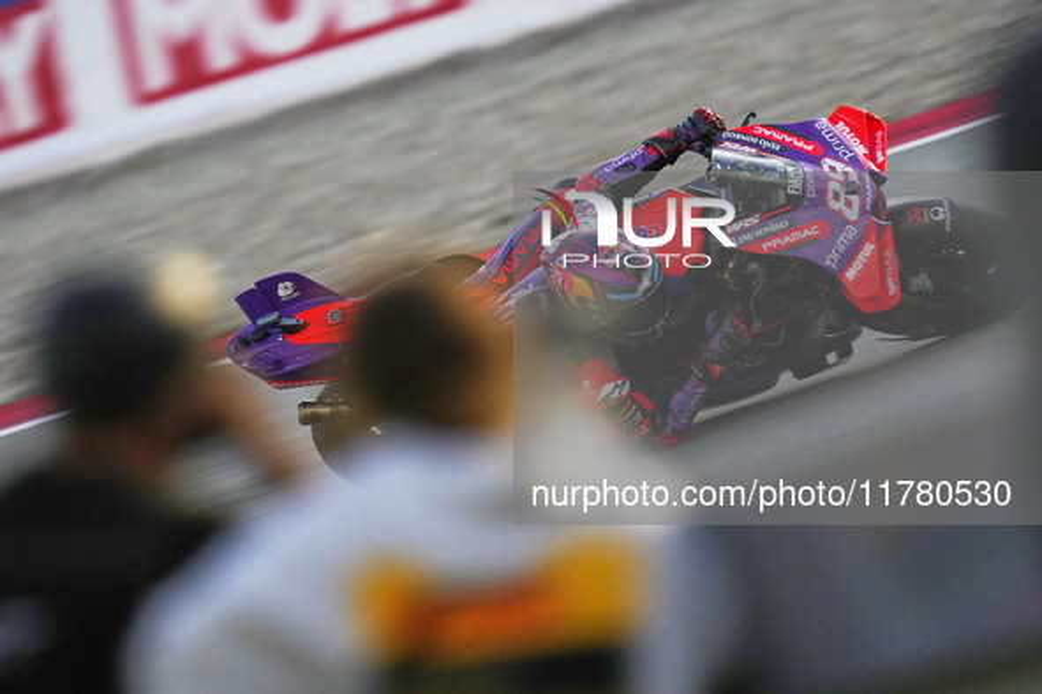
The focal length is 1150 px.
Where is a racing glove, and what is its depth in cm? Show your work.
Location: (688, 136)
Opposite edges: (654, 148), (721, 122)
Span in pixels = sqrt((721 - 654)^2 + (148 - 122)^2) = 72 px
Physical span ≈ 19.6 cm
Depth = focal length * physical span / span in pixels = 1150 * 19.6 / 72 = 313.1 cm
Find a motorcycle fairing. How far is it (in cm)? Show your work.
Location: (822, 199)
Opposite edges: (794, 124), (873, 310)
Span in pixels = sqrt((873 - 794)^2 + (310 - 124)^2) = 202 px
Physical span ≈ 52.1 cm
Depth = focal length * physical span / span in pixels = 1150 * 52.1 / 202 = 296.6 cm
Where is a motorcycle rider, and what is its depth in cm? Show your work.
Location: (621, 295)
Opposite edges: (586, 175), (660, 442)
Span in pixels = sqrt((660 - 586)^2 + (442 - 175)^2) = 277 px
Physical span ≈ 71.8 cm
Depth = focal length * physical span / span in pixels = 1150 * 71.8 / 277 = 298.1 cm
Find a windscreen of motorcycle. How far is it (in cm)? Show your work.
Location: (755, 180)
Opposite edges: (709, 168), (801, 192)
Span in pixels = sqrt((801 - 709)^2 + (192 - 168)^2) = 95 px
Physical span ≈ 24.3 cm
Depth = focal length * physical span / span in pixels = 1150 * 24.3 / 95 = 294.2 cm
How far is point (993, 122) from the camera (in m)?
3.67
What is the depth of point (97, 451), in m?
3.85
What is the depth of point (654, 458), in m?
3.14
